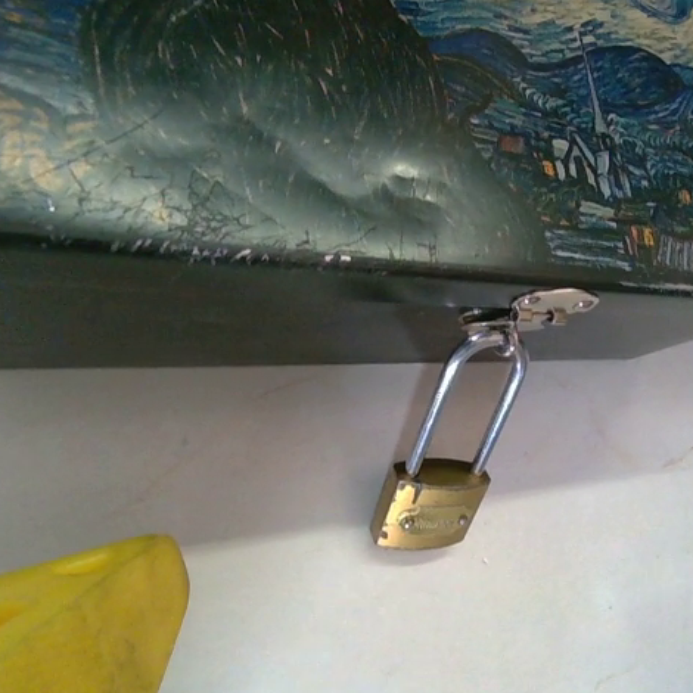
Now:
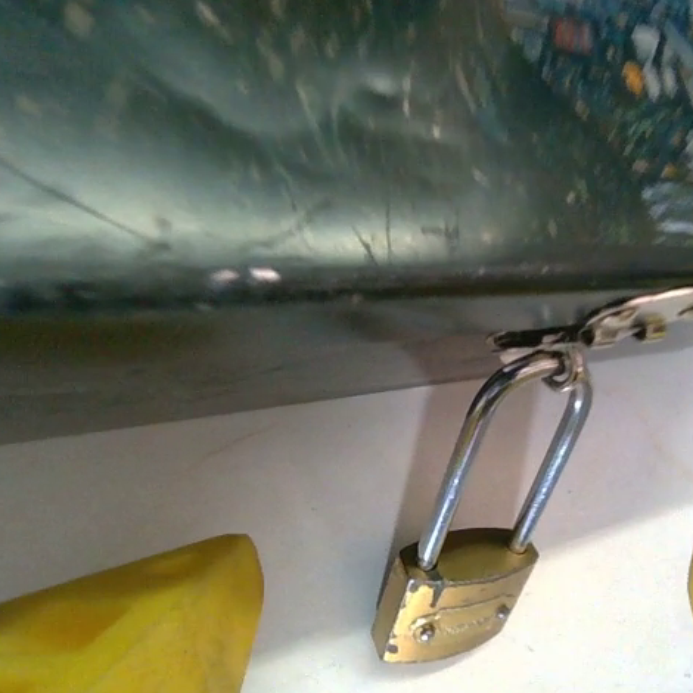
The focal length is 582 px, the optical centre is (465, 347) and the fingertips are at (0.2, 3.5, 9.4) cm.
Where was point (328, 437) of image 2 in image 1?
[348, 390]
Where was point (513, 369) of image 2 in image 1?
[474, 338]
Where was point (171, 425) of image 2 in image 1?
[245, 369]
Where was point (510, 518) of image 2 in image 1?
[472, 454]
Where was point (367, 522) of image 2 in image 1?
[372, 453]
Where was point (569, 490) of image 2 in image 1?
[525, 452]
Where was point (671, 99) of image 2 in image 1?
[574, 180]
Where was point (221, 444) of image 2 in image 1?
[275, 387]
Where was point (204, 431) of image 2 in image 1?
[265, 376]
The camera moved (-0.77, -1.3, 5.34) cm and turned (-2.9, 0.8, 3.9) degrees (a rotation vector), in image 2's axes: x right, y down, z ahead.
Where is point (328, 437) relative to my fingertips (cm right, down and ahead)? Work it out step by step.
Match in image 1: (348, 390)
Lens distortion: small
With the camera's turn undone = (348, 390) rotated by (2.9, -0.8, -3.9) degrees = (342, 369)
Parallax in y = 369 - 437 = -68 px
Pixels from centre = 369 - 347 = 22 px
Depth = (focal length * move down - pixels from centre * move ahead) / parallax = (582 * (-1.3) - 22 * 5.34) / (-68) = (-756.6 - 117.48) / (-68) = -874.08 / (-68) = 12.9 cm
Right of the camera = (x - centre x) * depth / focal length = (328 - 465) * 12.9 / 582 = -3.0 cm
Down from the camera = (y - centre y) * depth / focal length = (437 - 347) * 12.9 / 582 = 2.0 cm
From the fingertips = (right, down, depth) - fingertips = (-3.0, 2.0, 12.9) - (0.2, 3.5, 9.4) = (-3.2, -1.5, 3.5) cm
Would the fingertips close on that exact spot? no
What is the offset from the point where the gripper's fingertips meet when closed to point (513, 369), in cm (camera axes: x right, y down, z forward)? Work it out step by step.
Match in image 1: (474, 338)
Lens distortion: small
With the camera's turn undone = (474, 338) rotated by (2.9, -0.8, -3.9) degrees = (464, 308)
Parallax in y = 308 - 369 = -61 px
Pixels from centre = 308 - 347 = -39 px
Depth = (focal length * move down - pixels from centre * move ahead) / parallax = (582 * (-1.3) - (-39) * 5.34) / (-61) = (-756.6 - (-208.26)) / (-61) = -548.34 / (-61) = 9.0 cm
Right of the camera = (x - centre x) * depth / focal length = (513 - 465) * 9.0 / 582 = 0.7 cm
Down from the camera = (y - centre y) * depth / focal length = (369 - 347) * 9.0 / 582 = 0.3 cm
From the fingertips = (right, down, depth) - fingertips = (0.7, 0.3, 9.0) - (0.2, 3.5, 9.4) = (0.5, -3.2, -0.4) cm
Would the fingertips close on that exact spot? no
